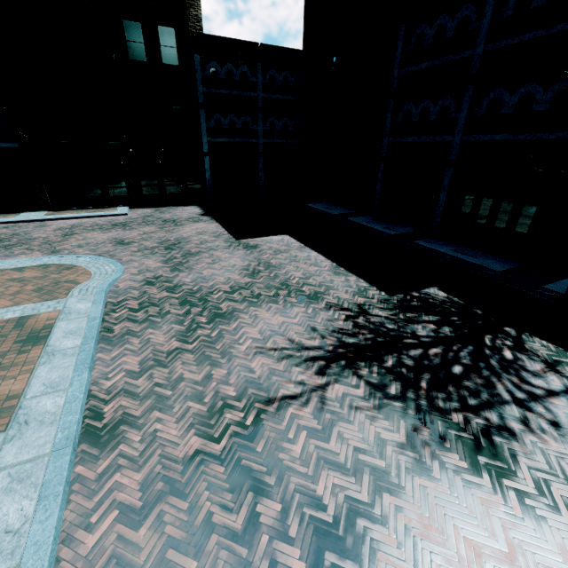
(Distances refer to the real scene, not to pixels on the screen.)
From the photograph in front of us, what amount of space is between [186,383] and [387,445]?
3439 mm

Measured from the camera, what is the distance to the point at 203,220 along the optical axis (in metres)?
16.4

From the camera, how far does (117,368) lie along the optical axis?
5.43m

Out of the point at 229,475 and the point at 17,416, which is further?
the point at 17,416

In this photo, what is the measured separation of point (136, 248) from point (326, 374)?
10024 millimetres

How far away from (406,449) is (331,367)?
6.05 feet

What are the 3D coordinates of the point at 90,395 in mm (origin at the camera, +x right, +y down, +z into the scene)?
(-3313, 1903, 4852)

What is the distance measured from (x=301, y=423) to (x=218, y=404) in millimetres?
1397

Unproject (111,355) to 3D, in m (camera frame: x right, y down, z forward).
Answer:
(-3.51, 1.45, 5.77)

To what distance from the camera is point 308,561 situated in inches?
116

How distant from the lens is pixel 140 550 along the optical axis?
300cm

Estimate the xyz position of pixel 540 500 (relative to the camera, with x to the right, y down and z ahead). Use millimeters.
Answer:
(3156, 2654, 3488)

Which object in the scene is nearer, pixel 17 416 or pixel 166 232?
pixel 17 416

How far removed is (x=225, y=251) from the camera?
38.1 feet

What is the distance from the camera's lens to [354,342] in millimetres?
6285

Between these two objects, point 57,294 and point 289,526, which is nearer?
point 289,526

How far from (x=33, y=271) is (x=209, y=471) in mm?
9768

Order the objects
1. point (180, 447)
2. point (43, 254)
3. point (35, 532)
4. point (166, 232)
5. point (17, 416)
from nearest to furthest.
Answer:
point (35, 532)
point (180, 447)
point (17, 416)
point (43, 254)
point (166, 232)

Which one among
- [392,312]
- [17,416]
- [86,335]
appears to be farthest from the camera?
[392,312]

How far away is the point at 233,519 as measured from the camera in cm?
326

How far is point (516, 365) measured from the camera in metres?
5.68

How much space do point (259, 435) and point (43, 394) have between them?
3.64 metres

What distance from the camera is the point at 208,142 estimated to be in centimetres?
1936
